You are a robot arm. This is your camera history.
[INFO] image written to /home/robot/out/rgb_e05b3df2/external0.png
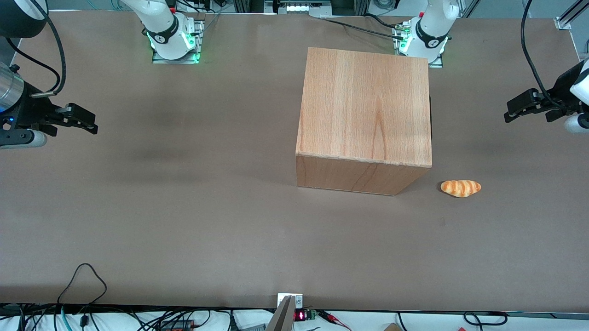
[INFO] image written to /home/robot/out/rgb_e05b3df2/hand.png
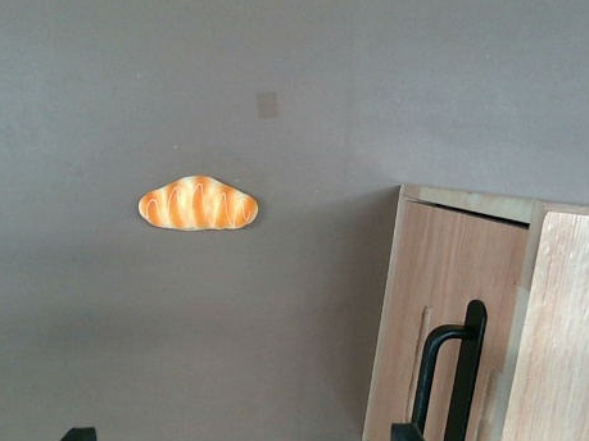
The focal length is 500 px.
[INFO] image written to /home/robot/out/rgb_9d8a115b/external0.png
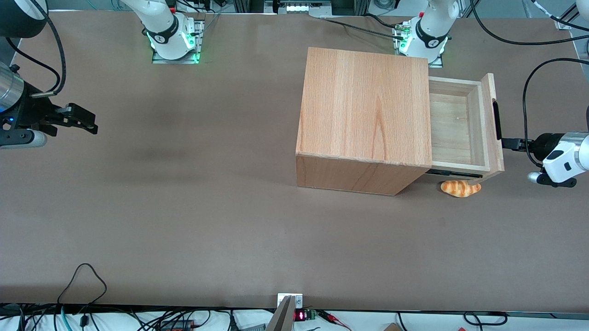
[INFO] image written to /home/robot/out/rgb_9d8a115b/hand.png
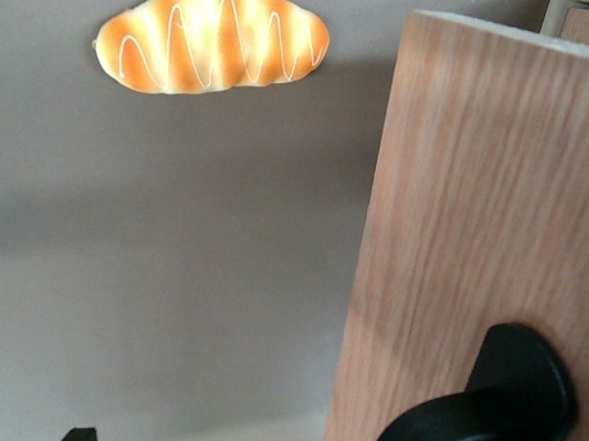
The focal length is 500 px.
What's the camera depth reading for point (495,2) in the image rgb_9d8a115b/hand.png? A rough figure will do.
35cm
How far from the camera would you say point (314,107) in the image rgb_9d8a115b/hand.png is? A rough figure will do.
35cm
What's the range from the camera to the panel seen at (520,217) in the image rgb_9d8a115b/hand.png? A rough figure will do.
14cm
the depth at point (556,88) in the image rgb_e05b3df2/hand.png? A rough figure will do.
61cm
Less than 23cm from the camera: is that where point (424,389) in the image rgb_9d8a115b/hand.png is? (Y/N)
Y
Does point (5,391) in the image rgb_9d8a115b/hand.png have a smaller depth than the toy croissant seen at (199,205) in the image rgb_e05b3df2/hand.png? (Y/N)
Y
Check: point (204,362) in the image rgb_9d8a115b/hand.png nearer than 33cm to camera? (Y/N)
N
